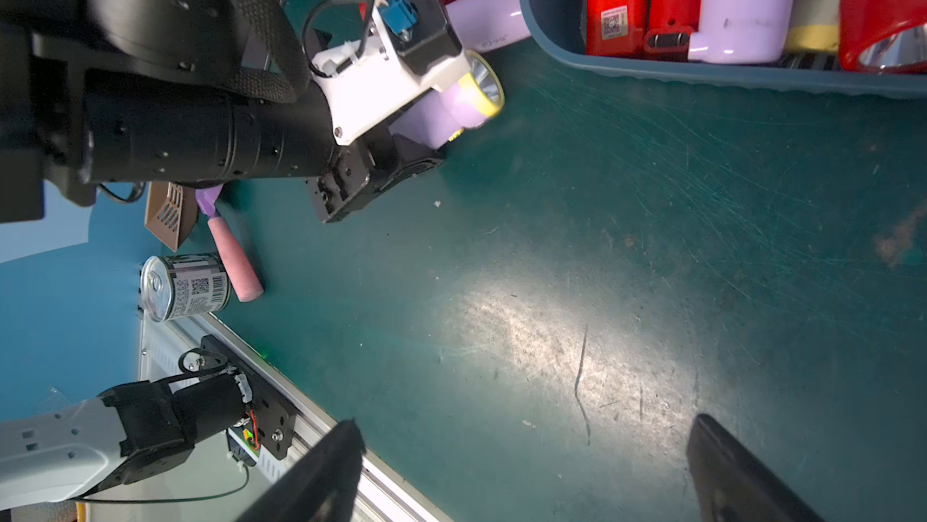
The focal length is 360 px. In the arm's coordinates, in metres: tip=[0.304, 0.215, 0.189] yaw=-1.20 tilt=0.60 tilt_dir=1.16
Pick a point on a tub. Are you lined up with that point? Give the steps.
Tub: pixel (781, 78)
Spot straight below the gripper: (626, 309)
Gap right in the picture ≈ 0.073 m
Gap up in the picture ≈ 0.115 m
Picture right, in the arm's axes = (cos(yaw), sin(yaw)) = (cos(-1.20), sin(-1.20)) = (0.362, -0.932)
Picture up, in the arm's axes = (-sin(yaw), cos(yaw)) = (0.932, 0.362)
Move = gap right * picture right + gap up * picture up = 0.073 * (0.362, -0.932) + 0.115 * (0.932, 0.362) = (0.134, -0.026) m
New position = tip + move = (0.304, 0.215) + (0.134, -0.026) = (0.438, 0.189) m
Distance to move = sqrt(0.134^2 + (-0.026)^2) = 0.136 m
Lined up (within 0.02 m)? 0.136 >= 0.02, so no
